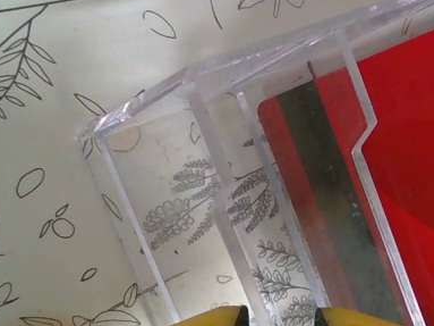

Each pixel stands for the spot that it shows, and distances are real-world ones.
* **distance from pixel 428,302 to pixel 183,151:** 7.6 cm
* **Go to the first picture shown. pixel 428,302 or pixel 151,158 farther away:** Pixel 151,158
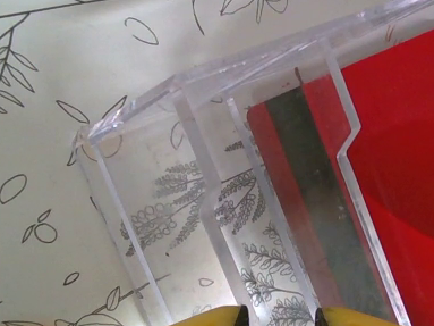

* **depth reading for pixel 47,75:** 12.4 cm
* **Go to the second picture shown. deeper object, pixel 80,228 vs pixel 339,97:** Pixel 80,228
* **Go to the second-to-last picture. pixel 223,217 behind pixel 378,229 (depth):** 2.9 cm
